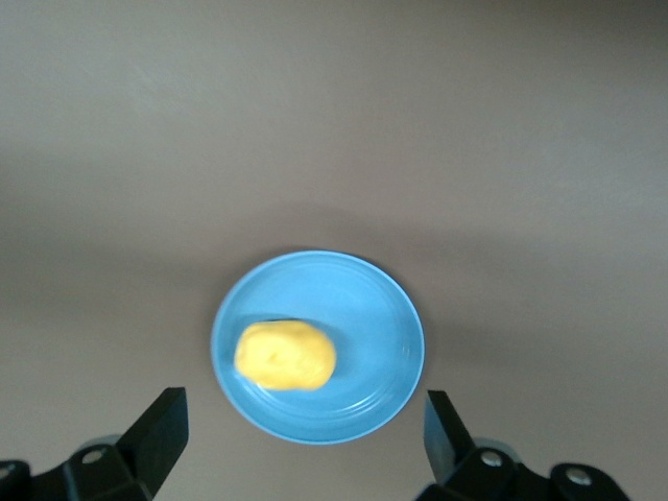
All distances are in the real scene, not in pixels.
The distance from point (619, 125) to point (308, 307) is 33.7 cm.
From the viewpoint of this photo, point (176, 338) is 41.4 cm away.
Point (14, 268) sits 40.0 cm from the camera.
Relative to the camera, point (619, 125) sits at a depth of 36.8 cm.
